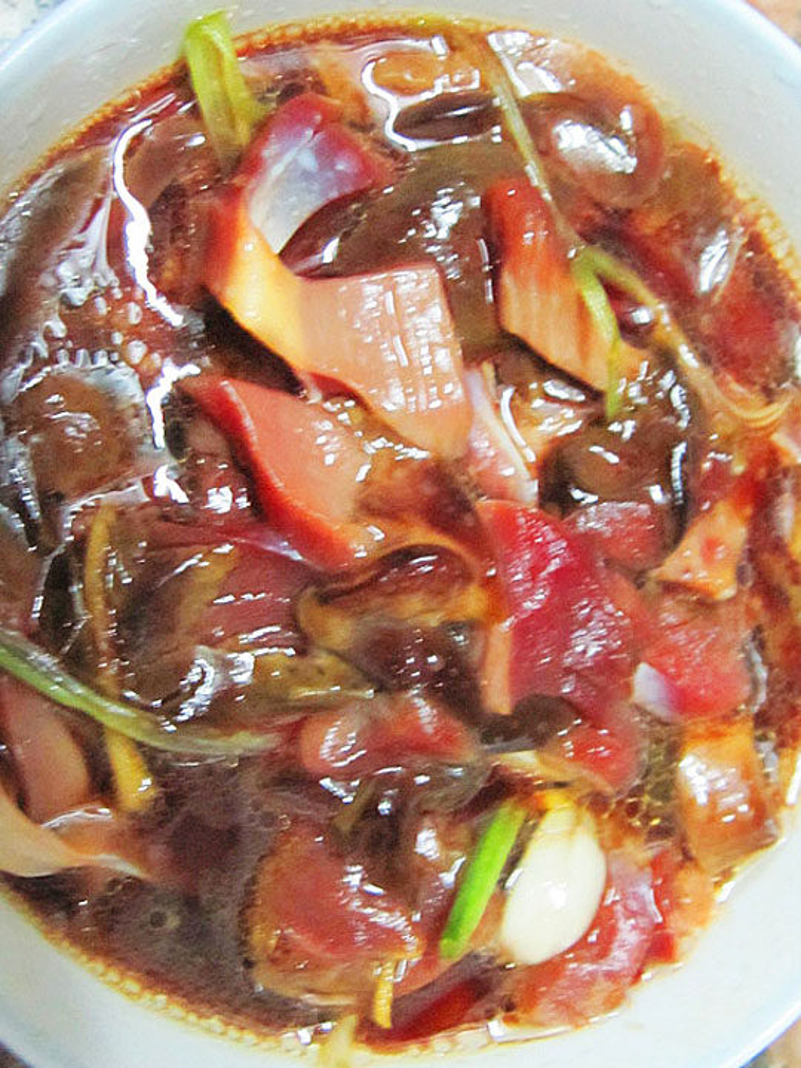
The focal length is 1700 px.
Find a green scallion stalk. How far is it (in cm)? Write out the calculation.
Location: (602, 324)
Edge pixels: (583, 248), (616, 416)
Size in pixels = √((616 − 583)² + (416 − 248)²) = 171 px
Actual size ≈ 2.7 cm
Depth = focal length × actual size ÷ size in pixels = 1700 × 2.7 ÷ 171 = 26.8 cm
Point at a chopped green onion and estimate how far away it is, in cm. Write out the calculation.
Location: (683, 346)
Edge pixels: (586, 246), (764, 430)
Size in pixels = √((764 − 586)² + (430 − 246)²) = 256 px
Actual size ≈ 4.2 cm
Depth = focal length × actual size ÷ size in pixels = 1700 × 4.2 ÷ 256 = 27.9 cm
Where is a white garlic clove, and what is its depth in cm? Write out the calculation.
Location: (554, 887)
Edge pixels: (525, 963), (582, 810)
Size in pixels = √((582 − 525)² + (963 − 810)²) = 163 px
Actual size ≈ 2.7 cm
Depth = focal length × actual size ÷ size in pixels = 1700 × 2.7 ÷ 163 = 28.2 cm
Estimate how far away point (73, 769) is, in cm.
26.7
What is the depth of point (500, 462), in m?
0.270
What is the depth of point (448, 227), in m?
0.265
